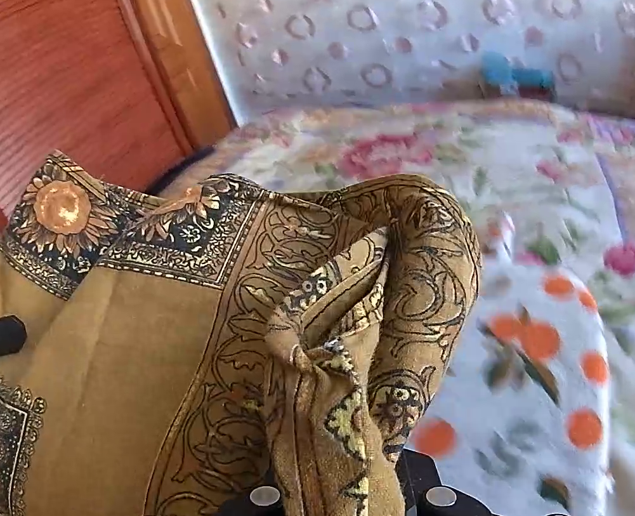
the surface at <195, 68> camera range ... 1.9 metres
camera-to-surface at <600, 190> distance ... 0.6 metres
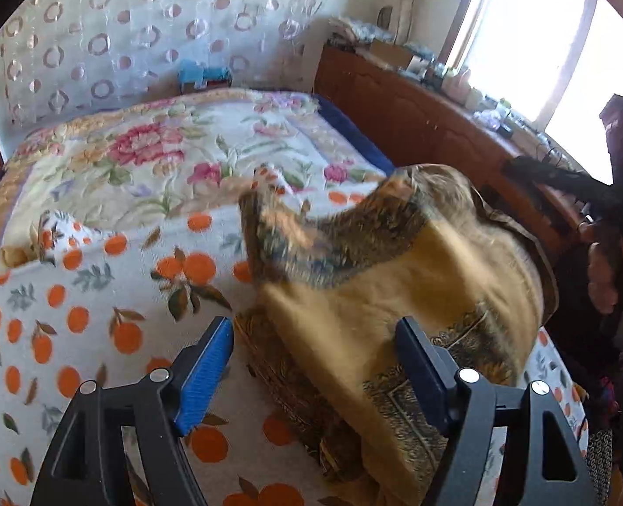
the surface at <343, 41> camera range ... 1.3 metres
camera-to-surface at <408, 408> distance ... 0.1 metres
